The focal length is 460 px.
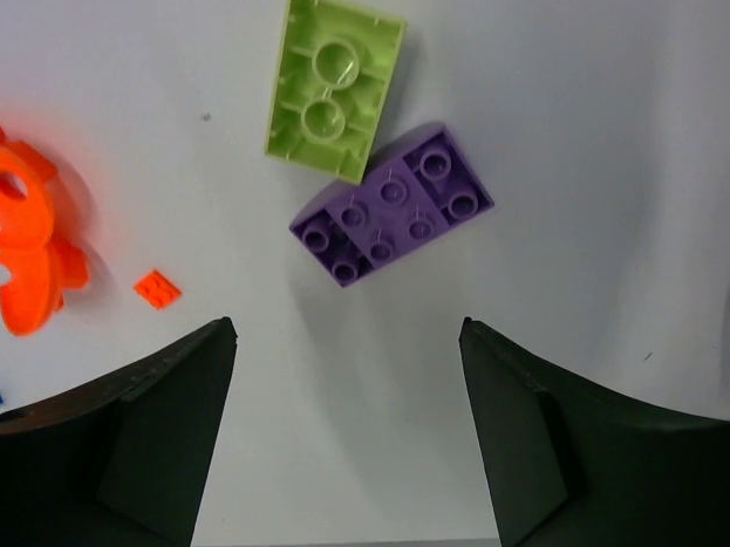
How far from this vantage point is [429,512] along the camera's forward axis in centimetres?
29.3

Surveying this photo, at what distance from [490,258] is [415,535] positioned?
0.231 meters

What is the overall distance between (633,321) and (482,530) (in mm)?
189

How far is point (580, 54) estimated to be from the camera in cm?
13.3

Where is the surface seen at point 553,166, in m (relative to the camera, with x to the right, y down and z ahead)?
(0.063, -0.036, 0.154)

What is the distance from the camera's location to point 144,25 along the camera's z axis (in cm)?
14.4

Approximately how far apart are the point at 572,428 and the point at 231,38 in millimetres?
142

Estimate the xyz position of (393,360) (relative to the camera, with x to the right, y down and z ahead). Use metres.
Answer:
(0.013, 0.041, 0.216)

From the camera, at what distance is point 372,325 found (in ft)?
0.673

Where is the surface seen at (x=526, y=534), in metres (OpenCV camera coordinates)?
(0.033, 0.054, 0.093)

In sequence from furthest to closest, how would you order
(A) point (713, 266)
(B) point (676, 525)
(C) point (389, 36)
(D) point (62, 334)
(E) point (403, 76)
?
(D) point (62, 334) > (A) point (713, 266) > (E) point (403, 76) > (C) point (389, 36) > (B) point (676, 525)

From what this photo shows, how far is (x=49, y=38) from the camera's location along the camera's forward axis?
0.150m

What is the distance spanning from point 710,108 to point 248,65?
0.469ft

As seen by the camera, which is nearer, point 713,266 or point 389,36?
point 389,36

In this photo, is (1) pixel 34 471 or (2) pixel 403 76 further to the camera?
(2) pixel 403 76

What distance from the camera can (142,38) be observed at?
5.75 inches

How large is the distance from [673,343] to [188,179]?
8.18 inches

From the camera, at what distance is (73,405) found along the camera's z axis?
82mm

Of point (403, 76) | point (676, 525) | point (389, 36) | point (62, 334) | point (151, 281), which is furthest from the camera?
point (62, 334)

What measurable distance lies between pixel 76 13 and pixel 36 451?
142 millimetres

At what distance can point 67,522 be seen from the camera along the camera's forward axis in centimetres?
6.9

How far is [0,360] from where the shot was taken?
0.256 m

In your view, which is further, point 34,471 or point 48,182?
point 48,182
